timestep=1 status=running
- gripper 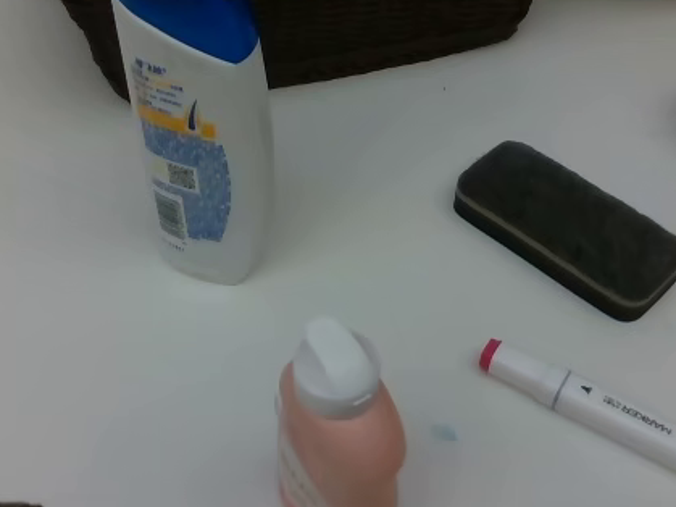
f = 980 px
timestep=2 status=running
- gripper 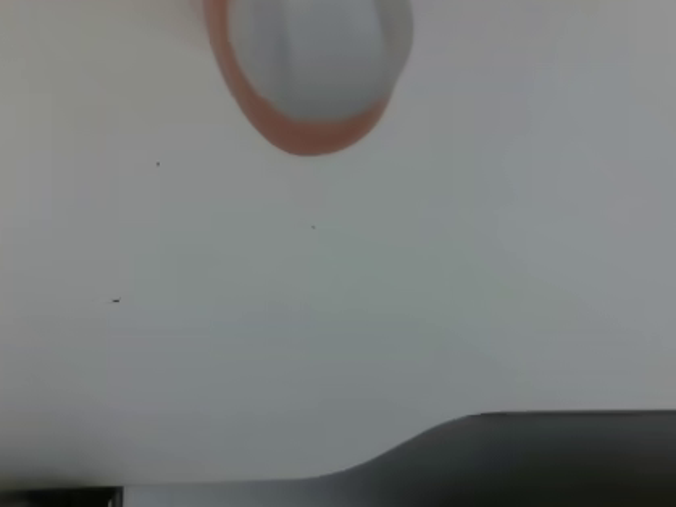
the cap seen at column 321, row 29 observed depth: 14.7 cm
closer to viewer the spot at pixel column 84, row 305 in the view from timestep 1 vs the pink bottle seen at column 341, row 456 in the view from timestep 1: the pink bottle seen at column 341, row 456 in the view from timestep 1
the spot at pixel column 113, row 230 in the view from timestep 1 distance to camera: 48.5 cm
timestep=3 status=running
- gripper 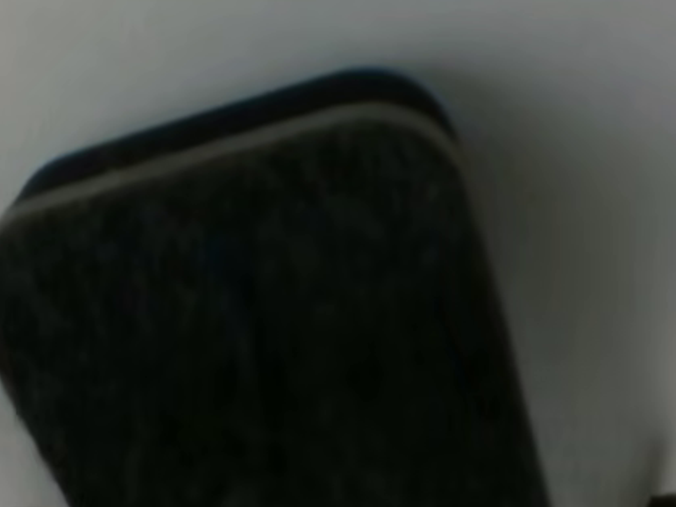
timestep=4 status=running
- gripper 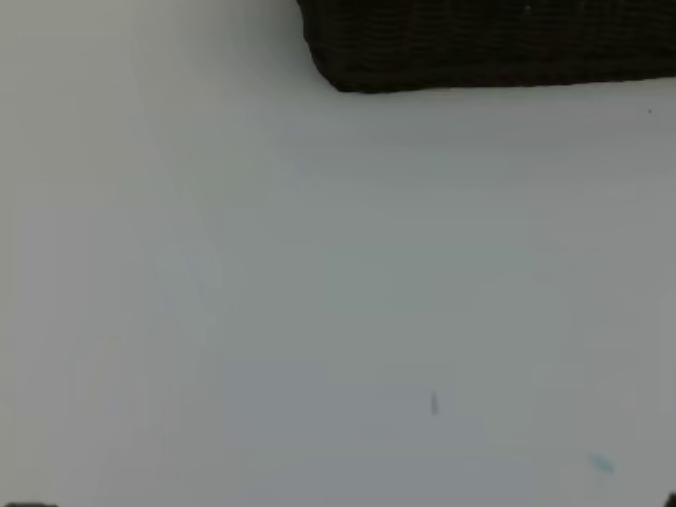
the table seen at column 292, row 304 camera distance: 45.6 cm
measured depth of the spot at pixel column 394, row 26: 47.0 cm
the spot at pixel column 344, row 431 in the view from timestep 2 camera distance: 30.9 cm
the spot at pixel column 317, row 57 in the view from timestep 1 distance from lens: 51.3 cm
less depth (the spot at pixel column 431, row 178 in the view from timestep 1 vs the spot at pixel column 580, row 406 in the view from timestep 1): the spot at pixel column 580, row 406 in the view from timestep 1
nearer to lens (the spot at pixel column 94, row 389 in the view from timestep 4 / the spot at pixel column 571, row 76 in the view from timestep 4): the spot at pixel column 94, row 389 in the view from timestep 4
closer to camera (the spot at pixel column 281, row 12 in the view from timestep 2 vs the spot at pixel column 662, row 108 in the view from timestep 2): the spot at pixel column 281, row 12 in the view from timestep 2
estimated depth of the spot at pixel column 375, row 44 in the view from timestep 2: 15.1 cm
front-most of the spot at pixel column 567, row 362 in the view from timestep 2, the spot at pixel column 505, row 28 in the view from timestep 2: the spot at pixel column 505, row 28 in the view from timestep 2
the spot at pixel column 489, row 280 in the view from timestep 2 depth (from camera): 29.9 cm
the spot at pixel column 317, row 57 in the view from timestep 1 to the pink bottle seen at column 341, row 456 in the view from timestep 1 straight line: 26.0 cm
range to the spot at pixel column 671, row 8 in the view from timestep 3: 9.9 cm
